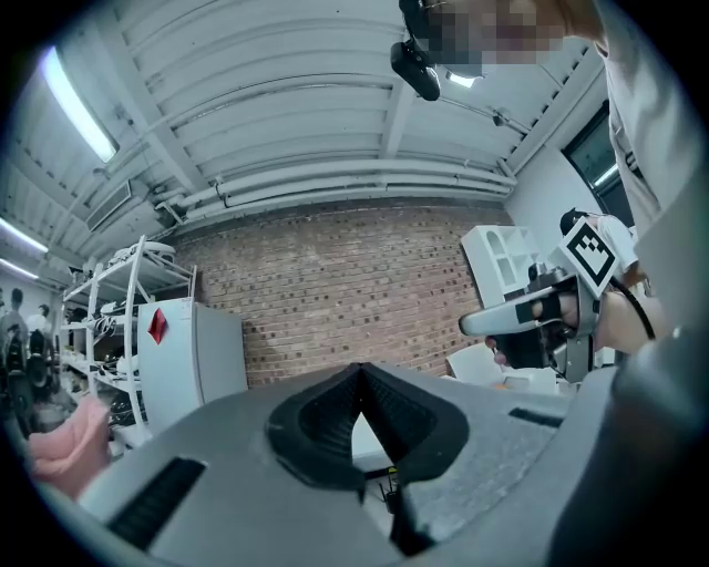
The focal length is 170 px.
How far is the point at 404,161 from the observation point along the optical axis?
1259mm

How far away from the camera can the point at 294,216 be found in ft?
4.913

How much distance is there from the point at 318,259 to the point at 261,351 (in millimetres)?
872

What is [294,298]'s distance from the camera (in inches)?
50.30

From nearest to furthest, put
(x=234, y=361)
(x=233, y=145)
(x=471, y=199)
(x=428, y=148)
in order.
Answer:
(x=234, y=361), (x=233, y=145), (x=428, y=148), (x=471, y=199)

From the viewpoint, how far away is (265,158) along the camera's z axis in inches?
49.90

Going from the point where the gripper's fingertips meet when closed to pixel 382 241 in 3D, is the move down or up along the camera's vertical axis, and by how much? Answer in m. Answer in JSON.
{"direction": "up", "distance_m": 0.421}

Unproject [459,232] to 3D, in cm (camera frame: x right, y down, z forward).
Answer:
(113.5, -55.1, 162.1)

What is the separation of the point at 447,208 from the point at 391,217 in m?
0.741

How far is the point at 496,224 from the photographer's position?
1.749 m

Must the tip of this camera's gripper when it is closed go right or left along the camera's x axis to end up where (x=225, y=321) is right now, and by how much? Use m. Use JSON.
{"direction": "left", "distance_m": 0.852}

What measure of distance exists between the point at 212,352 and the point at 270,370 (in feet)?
1.633

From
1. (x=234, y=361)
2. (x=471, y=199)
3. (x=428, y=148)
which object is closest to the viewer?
(x=234, y=361)

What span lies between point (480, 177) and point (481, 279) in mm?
1156

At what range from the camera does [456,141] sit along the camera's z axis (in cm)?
132.9

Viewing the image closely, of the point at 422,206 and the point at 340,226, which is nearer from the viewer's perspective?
the point at 340,226

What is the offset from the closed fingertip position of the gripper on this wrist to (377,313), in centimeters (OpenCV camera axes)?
(16.3, 20.0, 119.1)

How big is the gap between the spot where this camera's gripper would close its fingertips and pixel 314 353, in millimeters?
1212

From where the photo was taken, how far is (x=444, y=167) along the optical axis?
1.310 m

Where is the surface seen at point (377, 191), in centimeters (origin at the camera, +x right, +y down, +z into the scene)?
(21.1, -89.0, 150.3)

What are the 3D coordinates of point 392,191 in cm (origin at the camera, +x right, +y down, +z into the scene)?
(37.3, -91.7, 153.6)

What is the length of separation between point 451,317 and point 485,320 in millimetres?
1431

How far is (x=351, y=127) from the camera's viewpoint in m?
1.169

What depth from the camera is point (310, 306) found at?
127.4 cm

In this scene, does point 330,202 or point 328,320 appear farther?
point 330,202

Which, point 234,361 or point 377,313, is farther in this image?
point 377,313

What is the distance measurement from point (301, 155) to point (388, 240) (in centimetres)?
117.6
